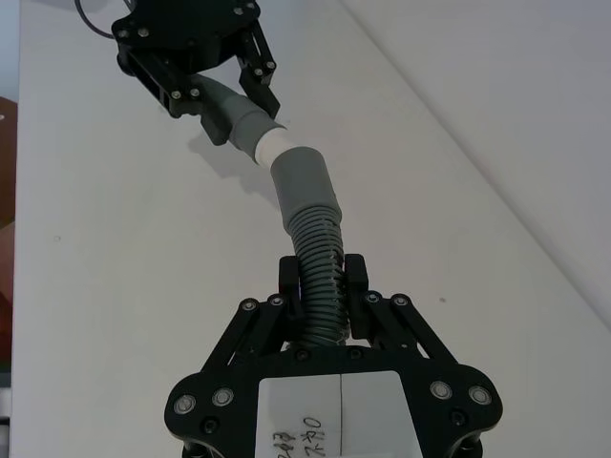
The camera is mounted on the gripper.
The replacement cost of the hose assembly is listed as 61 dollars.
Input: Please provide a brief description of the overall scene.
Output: Two black mechanical grippers, one at the top and one at the bottom, are positioned at a grey tubular assembly above a pale surface. The assembly includes a ribbed hose, smooth grey end pieces and a short white section. A white label with handwritten markings is visible on the lower gripper.
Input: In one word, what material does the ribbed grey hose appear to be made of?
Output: Plastic
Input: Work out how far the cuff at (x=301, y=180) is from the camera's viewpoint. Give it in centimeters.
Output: Approximately 18.2 centimeters.
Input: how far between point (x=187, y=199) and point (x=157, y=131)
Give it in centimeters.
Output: Approximately 9.2 centimeters.
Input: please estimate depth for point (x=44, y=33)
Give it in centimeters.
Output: Approximately 43.0 centimeters.
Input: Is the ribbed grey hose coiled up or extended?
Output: Extended, with a slight bend
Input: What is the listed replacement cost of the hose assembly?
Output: 61 dollars
